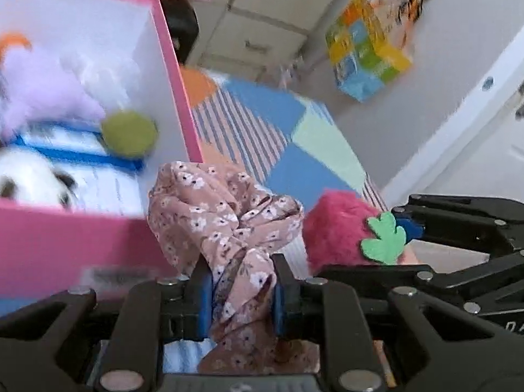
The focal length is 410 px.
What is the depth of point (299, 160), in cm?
52.6
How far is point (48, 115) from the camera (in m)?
0.32
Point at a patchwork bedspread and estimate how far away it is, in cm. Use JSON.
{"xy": [288, 137], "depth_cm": 55.3}
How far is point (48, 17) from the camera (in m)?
0.38
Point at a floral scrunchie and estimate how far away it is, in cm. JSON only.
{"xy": [228, 224], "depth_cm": 14.4}
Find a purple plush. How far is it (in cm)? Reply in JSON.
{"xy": [42, 93], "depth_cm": 31.0}
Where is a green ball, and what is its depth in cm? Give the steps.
Location: (129, 131)
Endpoints: (121, 156), (136, 111)
Size in the image = sqrt((136 - 121)**2 + (156 - 111)**2) = 47 px
Physical size ~ 4.1 cm
Depth = focal length * physical size / size in the image = 410 * 4.1 / 47 = 35.8 cm
